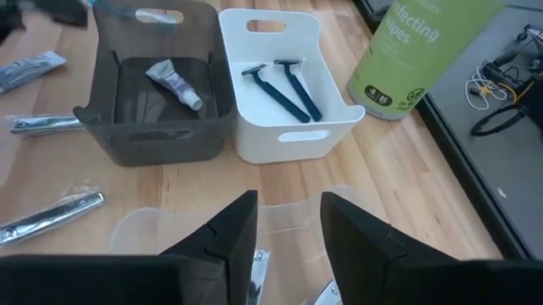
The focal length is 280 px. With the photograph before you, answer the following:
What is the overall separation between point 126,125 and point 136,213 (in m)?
0.09

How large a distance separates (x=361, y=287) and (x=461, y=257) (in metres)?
0.32

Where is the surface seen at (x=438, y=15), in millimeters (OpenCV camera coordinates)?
(177, -145, 285)

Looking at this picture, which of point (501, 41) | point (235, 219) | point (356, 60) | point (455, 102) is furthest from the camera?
point (501, 41)

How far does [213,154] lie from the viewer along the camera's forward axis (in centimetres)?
30.8

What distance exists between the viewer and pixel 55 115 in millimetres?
308

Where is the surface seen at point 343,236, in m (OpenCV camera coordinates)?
(0.022, 0.025, 0.083)

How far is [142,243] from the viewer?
0.26 metres

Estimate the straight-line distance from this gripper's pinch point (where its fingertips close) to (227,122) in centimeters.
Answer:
16.4

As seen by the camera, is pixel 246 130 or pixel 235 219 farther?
pixel 246 130

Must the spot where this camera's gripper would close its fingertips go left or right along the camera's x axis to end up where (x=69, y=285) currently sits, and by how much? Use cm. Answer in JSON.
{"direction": "left", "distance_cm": 3.5}

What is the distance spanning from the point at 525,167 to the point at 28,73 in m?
2.02

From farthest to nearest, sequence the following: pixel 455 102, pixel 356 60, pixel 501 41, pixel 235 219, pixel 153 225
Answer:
pixel 501 41 → pixel 455 102 → pixel 356 60 → pixel 153 225 → pixel 235 219

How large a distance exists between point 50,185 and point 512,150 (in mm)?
1999

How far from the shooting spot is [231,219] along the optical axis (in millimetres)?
77

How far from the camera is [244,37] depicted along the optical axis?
382mm

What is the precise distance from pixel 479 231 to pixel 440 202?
5.5cm

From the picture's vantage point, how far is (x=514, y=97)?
173.2 cm

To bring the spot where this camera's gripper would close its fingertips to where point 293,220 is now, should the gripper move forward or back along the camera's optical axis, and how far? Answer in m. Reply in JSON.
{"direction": "forward", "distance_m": 0.187}

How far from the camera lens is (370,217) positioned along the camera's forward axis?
0.08 meters

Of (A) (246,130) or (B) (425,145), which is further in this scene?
(B) (425,145)

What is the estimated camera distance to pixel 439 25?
0.29m

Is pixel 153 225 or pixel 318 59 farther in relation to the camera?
pixel 318 59

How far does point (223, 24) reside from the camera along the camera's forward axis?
35.5cm

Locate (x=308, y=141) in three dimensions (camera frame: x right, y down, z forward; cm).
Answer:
(4.2, -1.3, 29.8)

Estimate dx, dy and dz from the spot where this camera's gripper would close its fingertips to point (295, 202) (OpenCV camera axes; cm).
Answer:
(1.9, 3.6, 19.9)

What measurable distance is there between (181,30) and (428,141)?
387 millimetres
